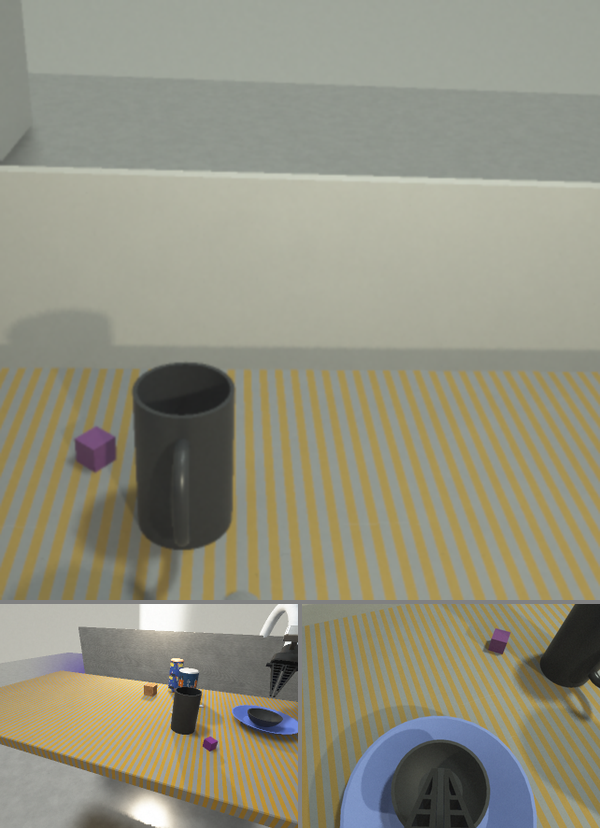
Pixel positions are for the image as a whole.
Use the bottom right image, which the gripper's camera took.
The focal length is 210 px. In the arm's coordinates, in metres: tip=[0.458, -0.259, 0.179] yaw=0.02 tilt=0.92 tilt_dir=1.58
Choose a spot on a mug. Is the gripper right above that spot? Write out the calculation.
Mug: at (579, 643)
Where the gripper would land if it went straight down: (440, 790)
Error right in the image: about 0.145 m
Error up in the image: about 0.144 m
Image right, in the arm's axes = (cos(yaw), sin(yaw)) = (cos(0.02), sin(0.02)) = (1.000, 0.020)
Image up, in the arm's axes = (-sin(yaw), cos(yaw)) = (-0.020, 1.000)
Move = error right * image right + error up * image up = 0.145 * (1.000, 0.020) + 0.144 * (-0.020, 1.000) = (0.142, 0.147) m
New position = tip + move = (0.458, -0.259) + (0.142, 0.147) = (0.600, -0.112) m
Length of the move = sqrt(0.142^2 + 0.147^2) = 0.204 m
Lined up (within 0.02 m)? 0.204 >= 0.02, so no
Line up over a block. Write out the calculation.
Block: at (499, 641)
Where the gripper would land if it went straight down: (440, 790)
Error right in the image: about 0.077 m
Error up in the image: about 0.193 m
Image right, in the arm's axes = (cos(yaw), sin(yaw)) = (cos(0.02), sin(0.02)) = (1.000, 0.020)
Image up, in the arm's axes = (-sin(yaw), cos(yaw)) = (-0.020, 1.000)
Move = error right * image right + error up * image up = 0.077 * (1.000, 0.020) + 0.193 * (-0.020, 1.000) = (0.073, 0.195) m
New position = tip + move = (0.458, -0.259) + (0.073, 0.195) = (0.531, -0.064) m
Length of the move = sqrt(0.073^2 + 0.195^2) = 0.208 m
Lined up before moving (within 0.02 m)? 0.208 >= 0.02, so no
